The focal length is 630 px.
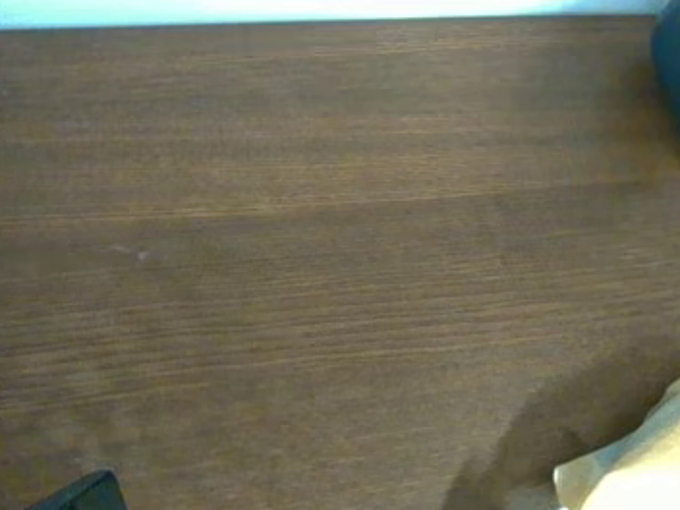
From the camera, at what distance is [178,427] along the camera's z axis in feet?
1.21

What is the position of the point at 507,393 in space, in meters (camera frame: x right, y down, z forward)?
(0.104, 0.086, 0.378)

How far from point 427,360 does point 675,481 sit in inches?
6.19

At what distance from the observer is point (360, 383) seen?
37.9cm

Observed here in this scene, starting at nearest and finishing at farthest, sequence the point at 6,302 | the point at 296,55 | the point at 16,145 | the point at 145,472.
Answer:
the point at 145,472
the point at 6,302
the point at 16,145
the point at 296,55

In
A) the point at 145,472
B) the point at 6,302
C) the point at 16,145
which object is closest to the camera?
the point at 145,472

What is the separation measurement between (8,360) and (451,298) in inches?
10.17

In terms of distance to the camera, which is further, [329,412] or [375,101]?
[375,101]

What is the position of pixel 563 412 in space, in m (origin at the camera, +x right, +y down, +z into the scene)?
(0.140, 0.099, 0.374)

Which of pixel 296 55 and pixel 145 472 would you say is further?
pixel 296 55

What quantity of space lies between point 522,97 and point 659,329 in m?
0.20

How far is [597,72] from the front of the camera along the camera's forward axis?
0.47 m

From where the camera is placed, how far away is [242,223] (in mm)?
415

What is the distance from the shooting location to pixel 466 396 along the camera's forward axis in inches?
14.83

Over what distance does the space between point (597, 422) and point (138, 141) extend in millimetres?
345

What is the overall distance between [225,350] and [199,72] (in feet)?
0.64

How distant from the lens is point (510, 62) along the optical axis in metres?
0.47

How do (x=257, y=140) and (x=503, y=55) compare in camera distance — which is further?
(x=503, y=55)

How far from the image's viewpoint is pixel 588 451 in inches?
14.41

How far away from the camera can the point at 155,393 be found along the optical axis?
377 mm

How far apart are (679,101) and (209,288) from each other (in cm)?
35.6

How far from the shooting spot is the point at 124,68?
17.79 inches

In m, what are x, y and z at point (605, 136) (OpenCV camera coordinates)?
(0.197, -0.089, 0.446)
